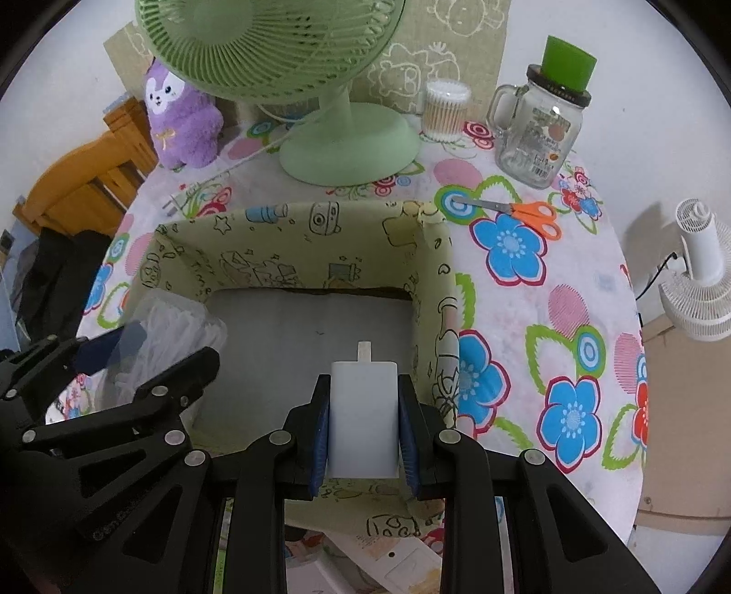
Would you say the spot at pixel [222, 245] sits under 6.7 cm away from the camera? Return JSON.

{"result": false}

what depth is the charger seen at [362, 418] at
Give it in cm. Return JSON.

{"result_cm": 9.5}

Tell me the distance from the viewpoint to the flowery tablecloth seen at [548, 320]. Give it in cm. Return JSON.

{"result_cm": 21.0}

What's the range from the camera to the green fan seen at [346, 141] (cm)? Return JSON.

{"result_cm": 27.5}

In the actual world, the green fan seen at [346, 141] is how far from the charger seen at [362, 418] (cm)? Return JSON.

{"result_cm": 29.3}

